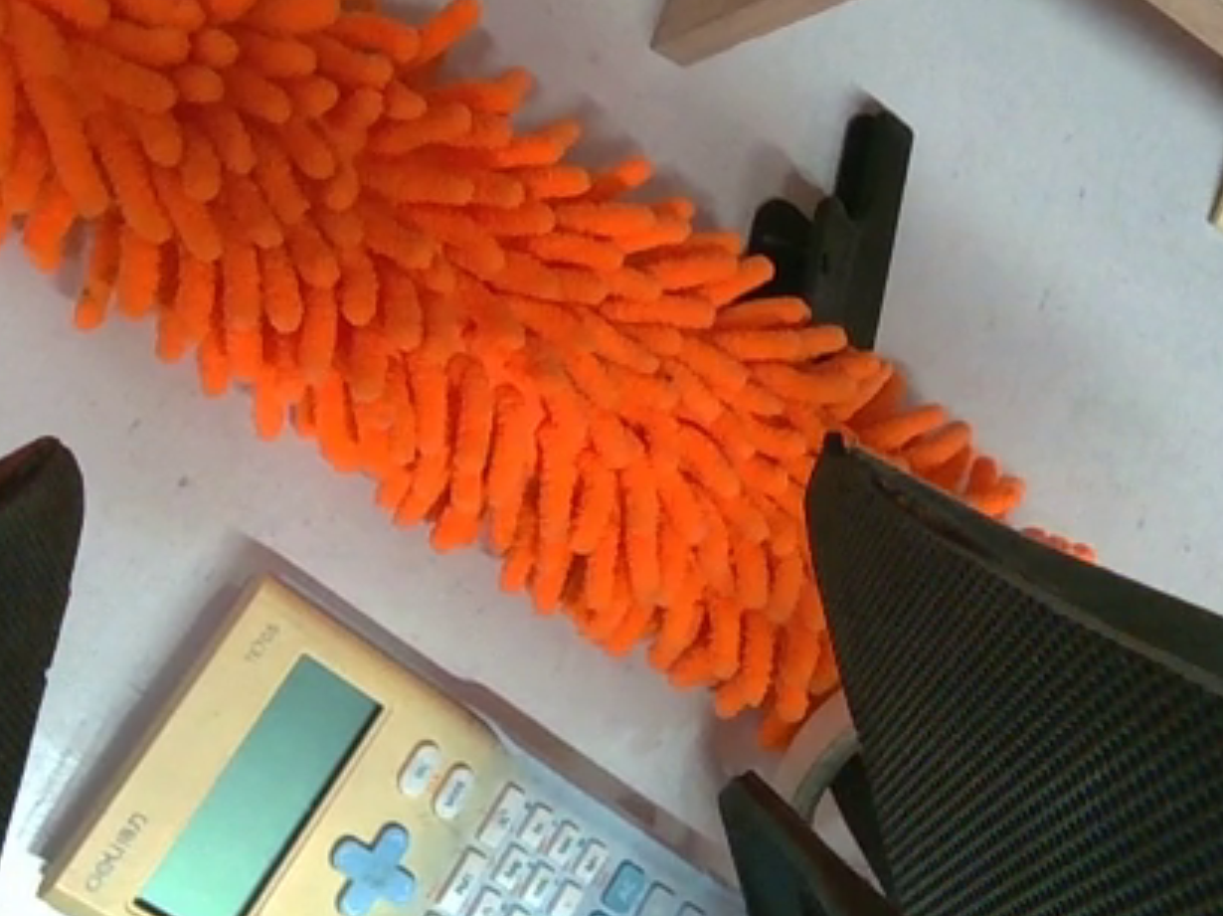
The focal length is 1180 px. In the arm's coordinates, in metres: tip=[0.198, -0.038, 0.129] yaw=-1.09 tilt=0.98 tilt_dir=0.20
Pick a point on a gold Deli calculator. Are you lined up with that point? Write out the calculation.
Gold Deli calculator: pixel (323, 842)
Where the gripper would land, going straight down: (257, 433)
Error right in the picture ≈ 0.016 m
Error up in the picture ≈ -0.088 m
Picture right, in the arm's axes = (cos(yaw), sin(yaw)) = (cos(-1.09), sin(-1.09)) = (0.462, -0.887)
Picture up, in the arm's axes = (-sin(yaw), cos(yaw)) = (0.887, 0.462)
Move = error right · picture right + error up · picture up = 0.016 · (0.462, -0.887) + (-0.088) · (0.887, 0.462) = (-0.071, -0.055) m
New position = tip + move = (0.198, -0.038) + (-0.071, -0.055) = (0.127, -0.093) m
Distance to move = √((-0.071)² + (-0.055)²) = 0.090 m
Lined up (within 0.02 m)? 0.090 ≥ 0.02, so no
